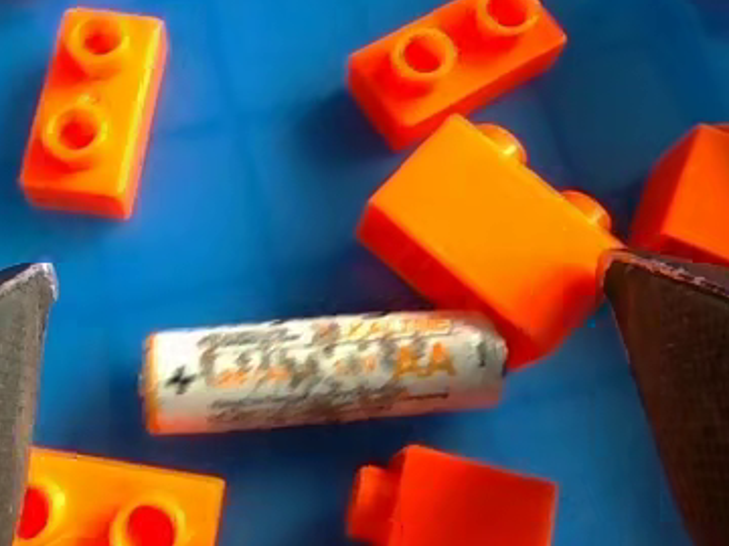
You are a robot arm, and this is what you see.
Query: Estimate the physical length of the slim grey-white cylindrical battery at (x=403, y=362) from the picture. Answer in cm.
Result: 4.6 centimetres
Query: Looking at the picture, what's the actual width of the slim grey-white cylindrical battery at (x=403, y=362), in cm?
Result: 1.3 centimetres
